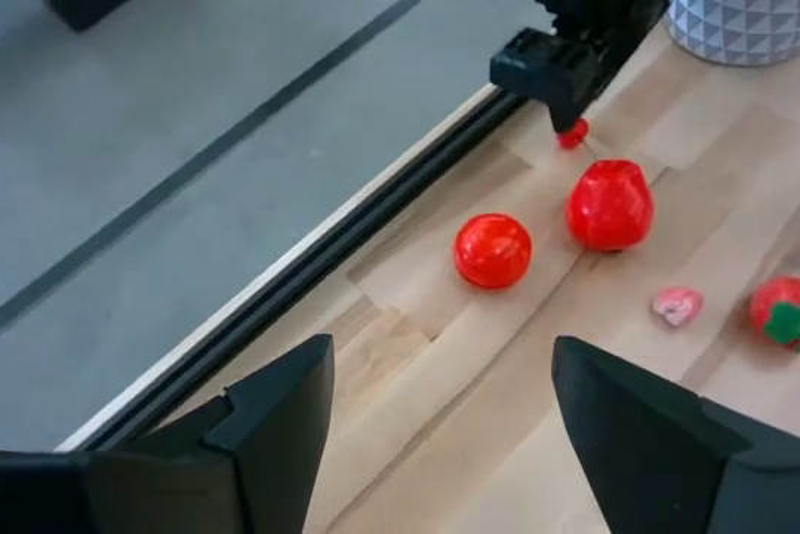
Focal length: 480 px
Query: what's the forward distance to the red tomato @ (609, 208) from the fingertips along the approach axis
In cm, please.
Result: About 21.5cm
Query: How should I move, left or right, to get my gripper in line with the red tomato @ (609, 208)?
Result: Right
